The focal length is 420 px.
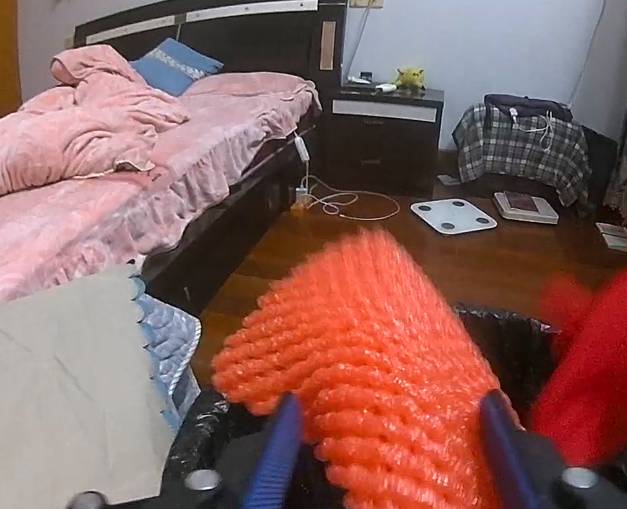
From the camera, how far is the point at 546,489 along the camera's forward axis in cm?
6.5

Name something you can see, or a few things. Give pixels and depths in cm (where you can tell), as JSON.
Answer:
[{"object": "black bag", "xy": [515, 325], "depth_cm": 31.0}, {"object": "orange foam net", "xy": [390, 406]}]

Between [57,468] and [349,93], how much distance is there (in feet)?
5.791

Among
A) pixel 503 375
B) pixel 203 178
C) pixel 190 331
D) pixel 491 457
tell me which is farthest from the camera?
pixel 203 178

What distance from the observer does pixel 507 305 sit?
1154mm

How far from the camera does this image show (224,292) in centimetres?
125.3

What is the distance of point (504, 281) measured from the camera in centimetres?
126.5

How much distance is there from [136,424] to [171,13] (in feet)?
8.232

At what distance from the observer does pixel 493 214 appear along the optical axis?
1.686 meters

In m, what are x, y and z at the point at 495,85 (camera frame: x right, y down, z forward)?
(0.873, -0.874, 1.816)

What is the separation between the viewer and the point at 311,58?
1971mm

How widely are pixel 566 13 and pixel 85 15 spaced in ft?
9.808

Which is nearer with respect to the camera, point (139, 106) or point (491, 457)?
point (491, 457)

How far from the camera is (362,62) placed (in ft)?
6.469

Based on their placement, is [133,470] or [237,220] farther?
[237,220]

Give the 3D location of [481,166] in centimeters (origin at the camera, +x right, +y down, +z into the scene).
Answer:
(75.6, -42.0, 176.3)

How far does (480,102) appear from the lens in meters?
1.872

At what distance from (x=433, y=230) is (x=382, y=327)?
1.513m
